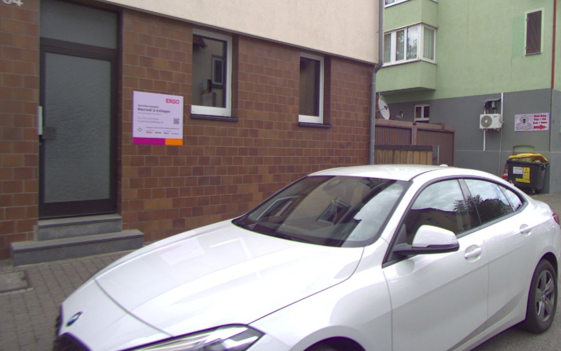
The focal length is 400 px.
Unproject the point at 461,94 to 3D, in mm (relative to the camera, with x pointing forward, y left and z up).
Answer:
(17497, -8210, 3530)

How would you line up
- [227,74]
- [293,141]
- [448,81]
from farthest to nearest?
[448,81]
[293,141]
[227,74]

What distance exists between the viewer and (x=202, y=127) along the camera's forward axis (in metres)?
6.29

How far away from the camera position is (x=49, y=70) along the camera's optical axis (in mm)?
5319

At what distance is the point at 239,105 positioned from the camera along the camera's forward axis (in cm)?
666

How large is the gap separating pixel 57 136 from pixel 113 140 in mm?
682

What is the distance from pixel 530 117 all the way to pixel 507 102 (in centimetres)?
112

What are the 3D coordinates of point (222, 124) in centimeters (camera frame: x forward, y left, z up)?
(651, 90, 78)

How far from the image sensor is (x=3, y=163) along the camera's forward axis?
4917 mm

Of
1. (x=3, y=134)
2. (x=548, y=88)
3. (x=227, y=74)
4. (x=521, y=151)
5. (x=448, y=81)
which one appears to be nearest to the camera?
(x=3, y=134)

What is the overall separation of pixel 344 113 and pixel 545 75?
11354mm

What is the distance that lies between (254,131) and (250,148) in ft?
0.96

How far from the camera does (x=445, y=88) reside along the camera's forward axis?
18160 millimetres

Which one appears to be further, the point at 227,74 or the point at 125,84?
the point at 227,74

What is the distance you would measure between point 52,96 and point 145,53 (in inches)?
50.1

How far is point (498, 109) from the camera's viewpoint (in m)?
16.9

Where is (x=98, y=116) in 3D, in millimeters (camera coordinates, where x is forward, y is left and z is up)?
(5708, 2450, 775)

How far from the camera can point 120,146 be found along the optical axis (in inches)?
229

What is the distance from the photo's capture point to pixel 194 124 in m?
6.23

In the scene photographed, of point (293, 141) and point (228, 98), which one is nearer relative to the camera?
point (228, 98)

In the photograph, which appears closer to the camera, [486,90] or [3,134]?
[3,134]

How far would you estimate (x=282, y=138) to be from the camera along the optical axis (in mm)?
7201

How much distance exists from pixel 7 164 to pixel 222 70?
345 cm
